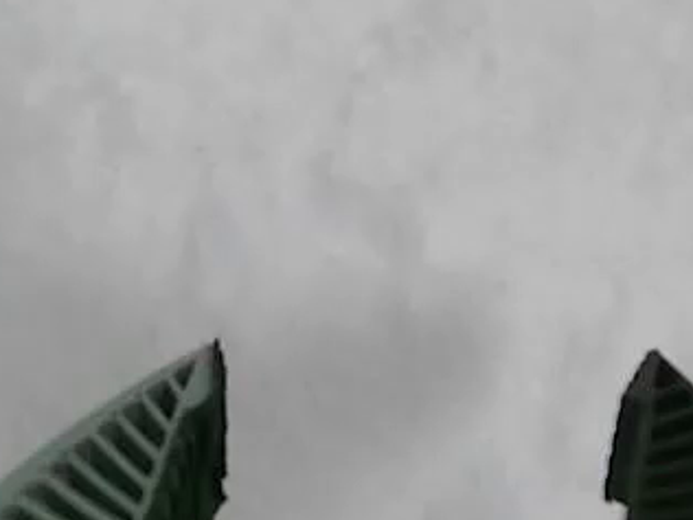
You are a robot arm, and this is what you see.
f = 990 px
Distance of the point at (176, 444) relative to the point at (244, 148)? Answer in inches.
Straight line: 2.9 inches.
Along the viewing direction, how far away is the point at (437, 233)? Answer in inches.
I'd estimate 6.4 inches.
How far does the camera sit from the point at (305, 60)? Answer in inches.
Close to 6.6 inches.
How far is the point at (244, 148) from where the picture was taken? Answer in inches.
About 6.6 inches.
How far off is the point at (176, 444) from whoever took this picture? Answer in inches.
Approximately 4.2 inches.
